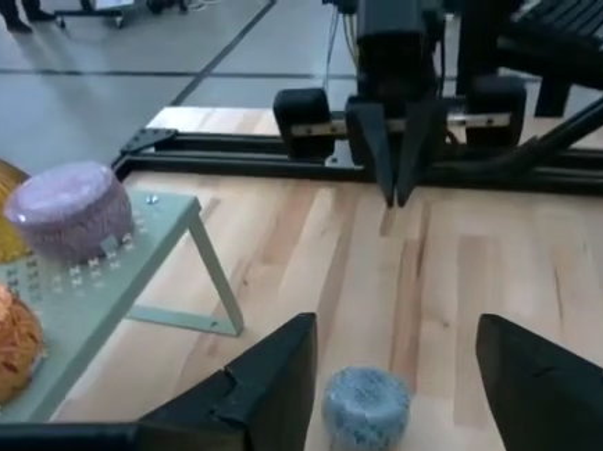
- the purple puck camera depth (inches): 9.8
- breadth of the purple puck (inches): 2.4
